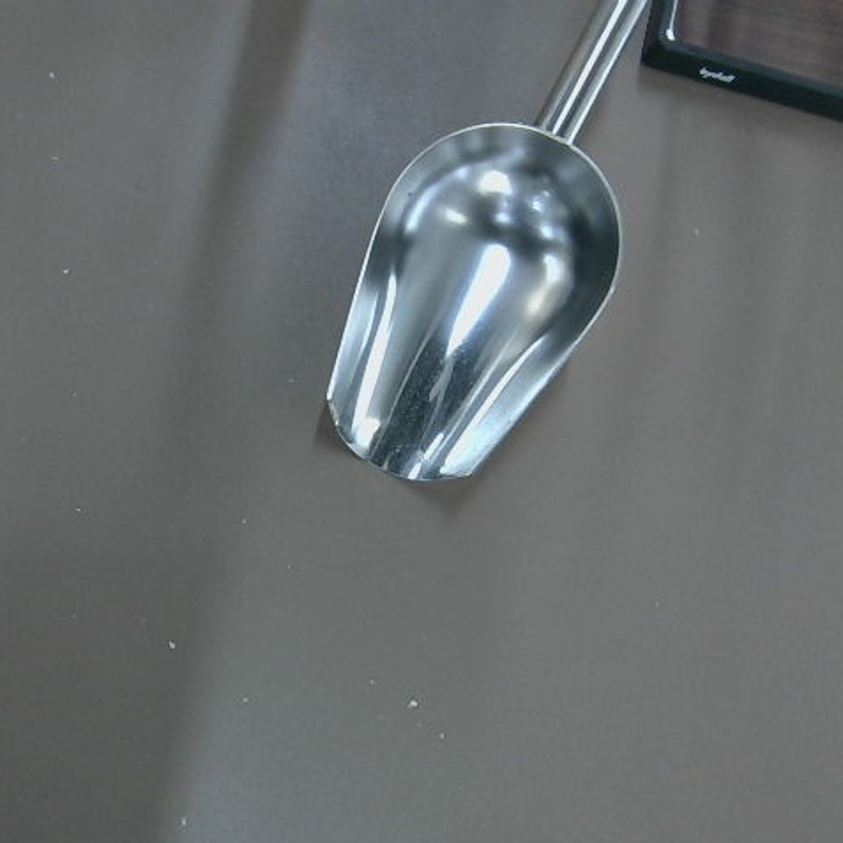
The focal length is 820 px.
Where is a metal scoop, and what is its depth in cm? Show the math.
Location: (492, 260)
Edges: (389, 195), (615, 268)
Size in pixels = √((615 − 389)² + (268 − 195)²) = 237 px
Physical size ≈ 9.6 cm
Distance from the camera = focal length × physical size ÷ size in pixels = 820 × 9.6 ÷ 237 = 33.2 cm
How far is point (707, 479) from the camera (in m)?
0.358
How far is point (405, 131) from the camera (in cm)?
37.3
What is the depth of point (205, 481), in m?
0.346
